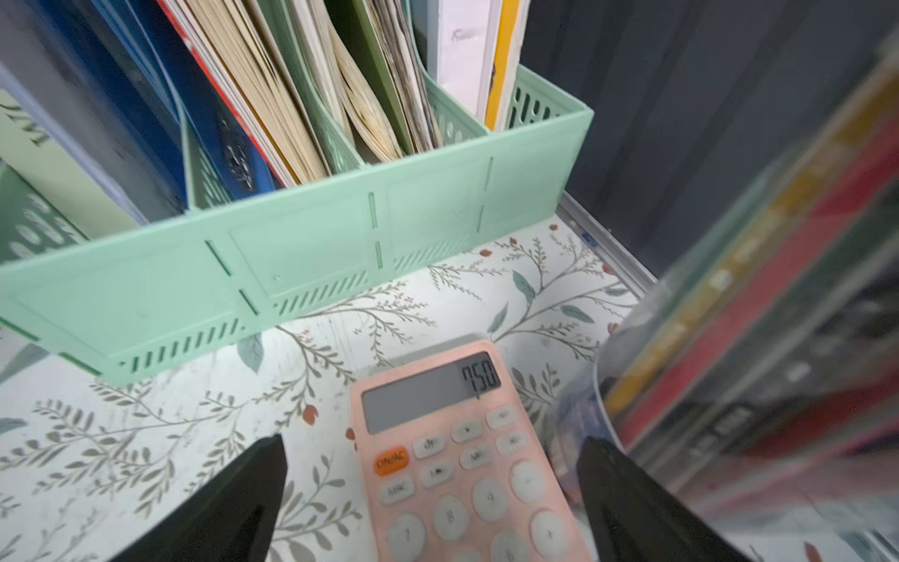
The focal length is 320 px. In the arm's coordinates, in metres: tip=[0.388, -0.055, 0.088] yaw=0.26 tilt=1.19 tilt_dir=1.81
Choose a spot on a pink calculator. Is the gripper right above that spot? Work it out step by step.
Pink calculator: pixel (462, 467)
Spot straight below the gripper: (431, 500)
Error right in the image ≈ 0.016 m
Error up in the image ≈ 0.013 m
Image right, in the arm's axes = (cos(yaw), sin(yaw)) = (cos(0.26), sin(0.26)) = (0.966, 0.257)
Image up, in the arm's axes = (-sin(yaw), cos(yaw)) = (-0.257, 0.966)
Move = error right · image right + error up · image up = 0.016 · (0.966, 0.257) + 0.013 · (-0.257, 0.966) = (0.012, 0.017) m
Goal = tip + move = (0.388, -0.055) + (0.012, 0.017) = (0.400, -0.038) m
Distance to move = √(0.012² + 0.017²) = 0.021 m
Lined up (within 0.02 m)? 0.021 ≥ 0.02, so no
